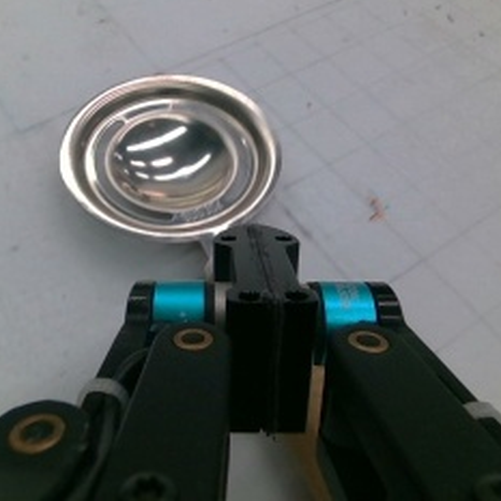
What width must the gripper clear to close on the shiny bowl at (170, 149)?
3.1 in.

